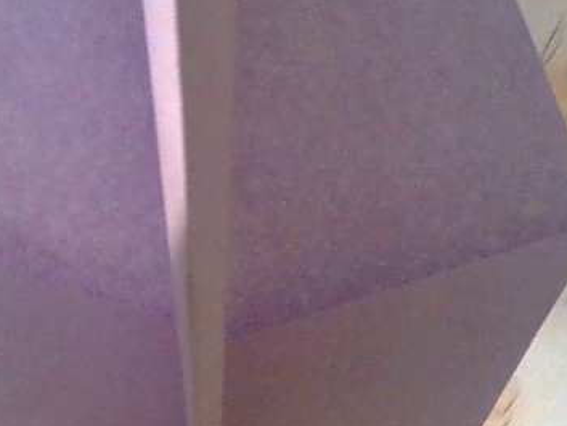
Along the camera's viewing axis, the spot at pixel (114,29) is 80mm out.
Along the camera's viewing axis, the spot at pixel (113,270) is 76mm out.
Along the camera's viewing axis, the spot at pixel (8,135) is 78mm out.
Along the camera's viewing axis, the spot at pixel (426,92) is 78mm out.
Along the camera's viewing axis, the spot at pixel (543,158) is 80mm out.
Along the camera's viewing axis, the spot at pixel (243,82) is 79mm out.
